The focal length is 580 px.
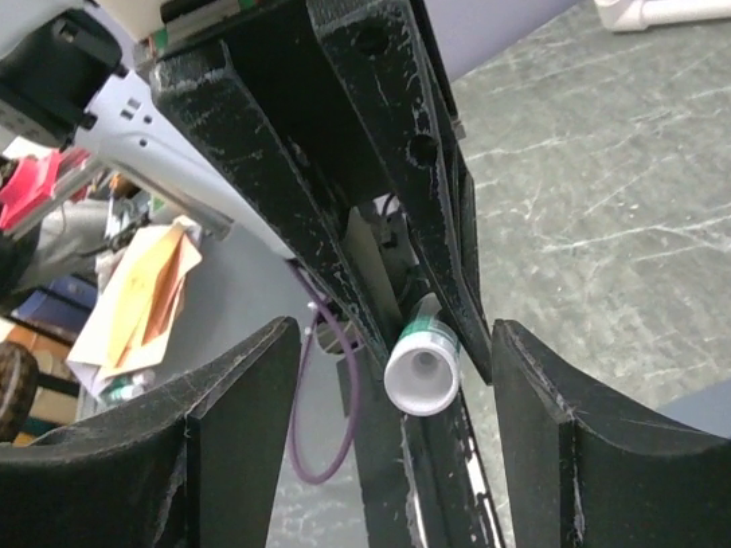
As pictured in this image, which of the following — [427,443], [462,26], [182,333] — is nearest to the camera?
[427,443]

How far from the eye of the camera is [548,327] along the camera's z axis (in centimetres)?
51.1

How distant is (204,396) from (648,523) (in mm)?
68

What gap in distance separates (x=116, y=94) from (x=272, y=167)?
351 mm

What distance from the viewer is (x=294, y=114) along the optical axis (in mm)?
157

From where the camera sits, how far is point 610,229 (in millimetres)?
518

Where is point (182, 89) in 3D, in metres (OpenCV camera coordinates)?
(-0.041, -0.042, 0.135)

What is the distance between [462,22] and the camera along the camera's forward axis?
27.86 inches

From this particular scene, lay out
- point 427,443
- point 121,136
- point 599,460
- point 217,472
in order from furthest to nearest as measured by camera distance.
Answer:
point 427,443 > point 121,136 > point 217,472 > point 599,460

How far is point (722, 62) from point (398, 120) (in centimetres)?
53.4

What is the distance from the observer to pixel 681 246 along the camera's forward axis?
1.543 ft

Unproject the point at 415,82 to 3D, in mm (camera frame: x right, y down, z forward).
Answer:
(12, -47, 140)

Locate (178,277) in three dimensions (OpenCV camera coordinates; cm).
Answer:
(-25.1, 0.4, 81.4)

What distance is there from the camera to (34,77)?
1.374ft

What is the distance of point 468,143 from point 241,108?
571 millimetres

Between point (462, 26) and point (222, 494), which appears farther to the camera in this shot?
point (462, 26)

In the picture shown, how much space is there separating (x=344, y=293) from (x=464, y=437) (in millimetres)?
377

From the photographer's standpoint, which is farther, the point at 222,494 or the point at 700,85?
the point at 700,85

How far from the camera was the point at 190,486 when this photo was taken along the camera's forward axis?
0.081 metres

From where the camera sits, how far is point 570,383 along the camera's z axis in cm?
9.4

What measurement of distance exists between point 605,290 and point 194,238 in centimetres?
61.2

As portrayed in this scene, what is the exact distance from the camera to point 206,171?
0.478 m

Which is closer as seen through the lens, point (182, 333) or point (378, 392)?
point (378, 392)
